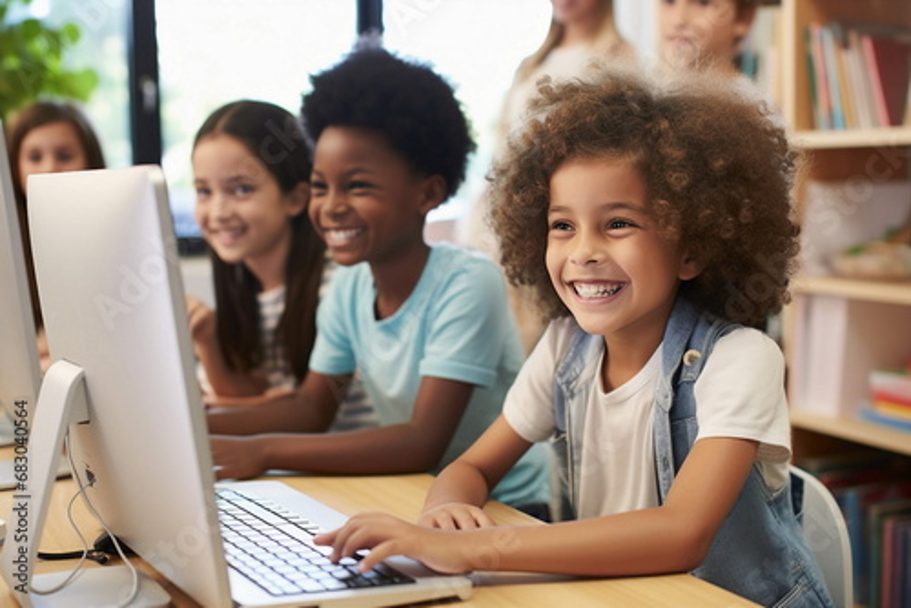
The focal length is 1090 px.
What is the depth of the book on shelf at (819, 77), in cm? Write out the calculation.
Endpoints: (813, 24), (825, 129)
Real span ≈ 23.5 cm
Span in the image = sqrt((825 - 813)^2 + (129 - 24)^2) = 106 px
Distance from the camera = focal length * real span / span in the image = 1090 * 23.5 / 106 = 241.7 cm
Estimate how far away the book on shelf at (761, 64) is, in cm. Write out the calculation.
Endpoints: (776, 4), (777, 111)
Real span ≈ 26.9 cm
Span in the image = sqrt((777 - 776)^2 + (111 - 4)^2) = 107 px
Distance from the camera = focal length * real span / span in the image = 1090 * 26.9 / 107 = 274.0 cm
